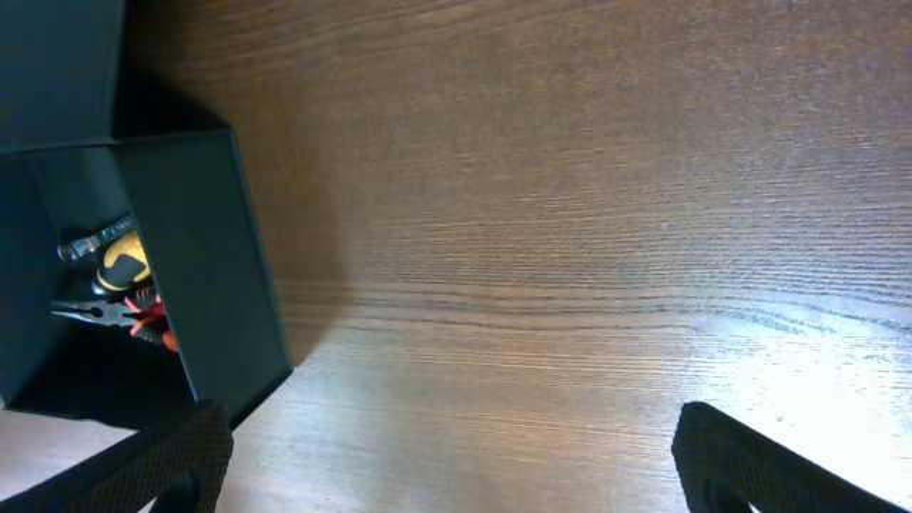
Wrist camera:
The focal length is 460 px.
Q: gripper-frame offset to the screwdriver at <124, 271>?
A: 0.233 metres left, 0.074 metres down, 0.217 metres forward
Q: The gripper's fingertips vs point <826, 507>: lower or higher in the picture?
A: Higher
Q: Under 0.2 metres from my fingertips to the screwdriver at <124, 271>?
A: No
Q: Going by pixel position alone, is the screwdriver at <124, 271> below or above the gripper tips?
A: Above
